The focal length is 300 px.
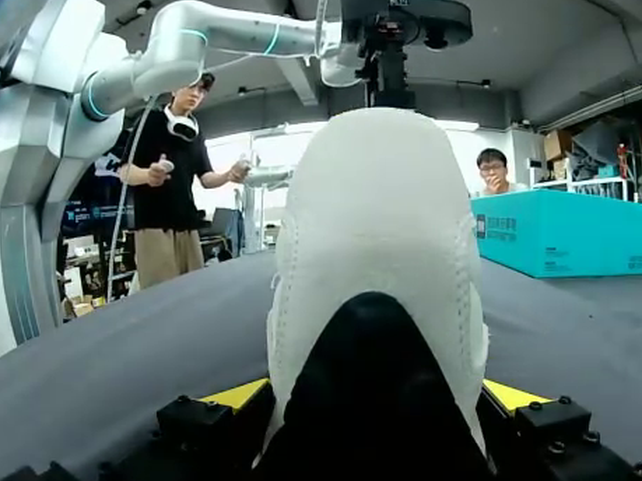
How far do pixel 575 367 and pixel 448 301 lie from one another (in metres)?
0.145

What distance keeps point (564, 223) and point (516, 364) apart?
327 millimetres

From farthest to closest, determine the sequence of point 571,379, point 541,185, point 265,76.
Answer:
point 265,76
point 541,185
point 571,379

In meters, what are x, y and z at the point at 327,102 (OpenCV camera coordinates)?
(0.034, -2.468, 4.868)

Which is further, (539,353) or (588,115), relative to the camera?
(588,115)

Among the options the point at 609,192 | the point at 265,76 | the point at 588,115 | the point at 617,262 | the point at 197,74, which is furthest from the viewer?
the point at 265,76

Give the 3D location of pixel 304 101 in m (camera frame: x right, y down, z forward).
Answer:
(-0.382, -2.465, 4.813)

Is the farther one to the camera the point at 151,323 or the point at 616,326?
the point at 151,323

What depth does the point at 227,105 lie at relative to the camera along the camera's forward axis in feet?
16.947

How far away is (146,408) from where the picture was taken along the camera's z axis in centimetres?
12.4

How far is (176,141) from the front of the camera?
1237 millimetres

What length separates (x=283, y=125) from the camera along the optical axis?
16.316 feet

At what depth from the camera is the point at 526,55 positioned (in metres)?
2.853

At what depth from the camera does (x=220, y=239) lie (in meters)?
2.299

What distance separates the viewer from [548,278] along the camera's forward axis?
0.340 meters

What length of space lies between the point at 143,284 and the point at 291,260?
1.397 m

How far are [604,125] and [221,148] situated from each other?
5.966 meters

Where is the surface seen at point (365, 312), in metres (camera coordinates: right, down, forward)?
(0.011, 0.017, 0.069)

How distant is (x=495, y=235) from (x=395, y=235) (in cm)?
55.0

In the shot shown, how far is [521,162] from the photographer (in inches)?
164.75

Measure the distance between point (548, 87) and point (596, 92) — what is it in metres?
0.938

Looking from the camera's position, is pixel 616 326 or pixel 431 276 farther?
pixel 616 326

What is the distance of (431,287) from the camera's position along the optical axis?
0.070 m
